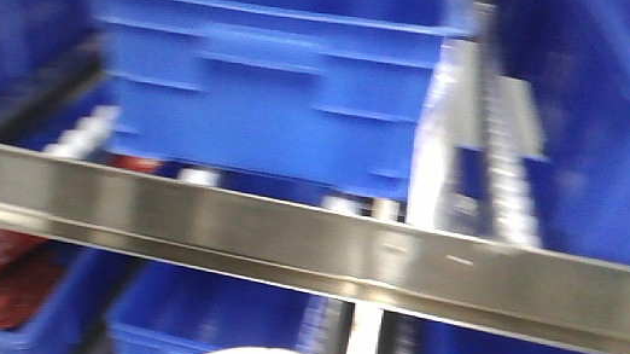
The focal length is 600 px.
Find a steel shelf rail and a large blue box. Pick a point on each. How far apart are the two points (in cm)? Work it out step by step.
Steel shelf rail: at (535, 295), depth: about 54.4 cm
Large blue box: at (278, 80), depth: about 52.8 cm
Gap across the image: about 30.1 cm
Depth gap = 54.4 - 52.8 = 1.6 cm
Distance = sqrt(gap across the image^2 + depth gap^2) = sqrt(30.1^2 + 1.6^2) = 30.1 cm
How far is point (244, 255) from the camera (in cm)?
58.7
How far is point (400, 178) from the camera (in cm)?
58.0
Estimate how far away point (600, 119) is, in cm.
52.4
